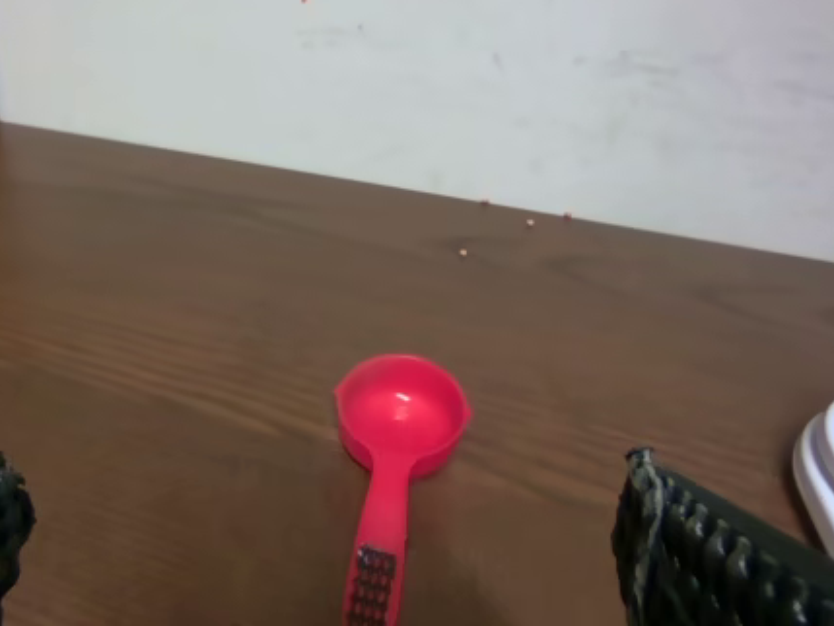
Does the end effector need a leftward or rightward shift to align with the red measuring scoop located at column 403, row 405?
right
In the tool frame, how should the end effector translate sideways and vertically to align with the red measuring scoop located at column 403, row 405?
right by 1.5 in, down by 5.1 in
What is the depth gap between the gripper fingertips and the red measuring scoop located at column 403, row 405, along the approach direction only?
approx. 7.6 in
